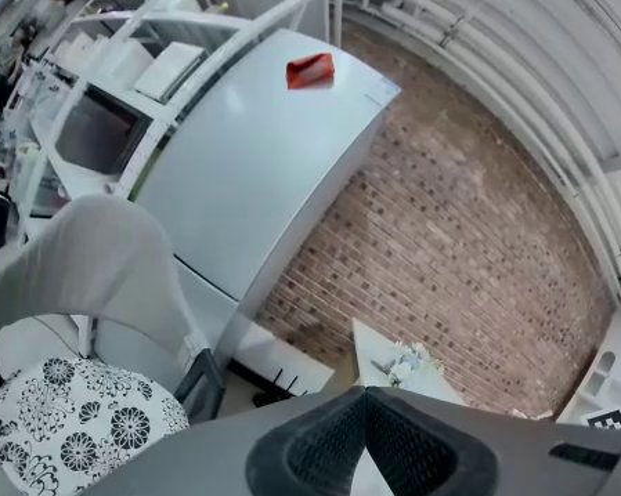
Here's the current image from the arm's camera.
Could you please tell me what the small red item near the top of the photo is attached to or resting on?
The small red item is on the white fridge.
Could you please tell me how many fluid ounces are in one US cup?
8 fluid ounces
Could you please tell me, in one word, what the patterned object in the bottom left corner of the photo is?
Cushion
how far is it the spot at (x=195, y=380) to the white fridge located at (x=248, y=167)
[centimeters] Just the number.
57.3
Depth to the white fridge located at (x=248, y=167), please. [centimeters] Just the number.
62.0
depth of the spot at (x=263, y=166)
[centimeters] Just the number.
61.6
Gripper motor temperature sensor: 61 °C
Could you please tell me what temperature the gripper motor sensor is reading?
61 °C
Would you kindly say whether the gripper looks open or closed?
It looks closed.
